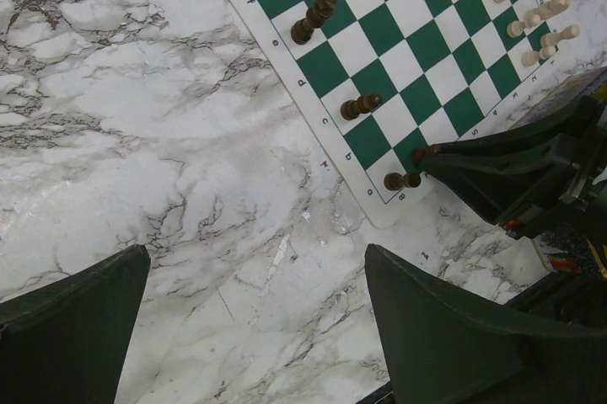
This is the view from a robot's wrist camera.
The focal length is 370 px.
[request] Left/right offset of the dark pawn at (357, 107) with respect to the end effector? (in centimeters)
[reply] 7.7cm right
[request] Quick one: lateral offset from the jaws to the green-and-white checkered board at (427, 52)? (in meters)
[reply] 0.156m right
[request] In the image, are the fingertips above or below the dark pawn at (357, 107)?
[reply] below
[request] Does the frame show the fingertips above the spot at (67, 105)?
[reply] no
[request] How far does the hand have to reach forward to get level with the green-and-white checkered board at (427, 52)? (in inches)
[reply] 10.0in
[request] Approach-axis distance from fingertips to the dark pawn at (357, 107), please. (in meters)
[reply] 0.170m
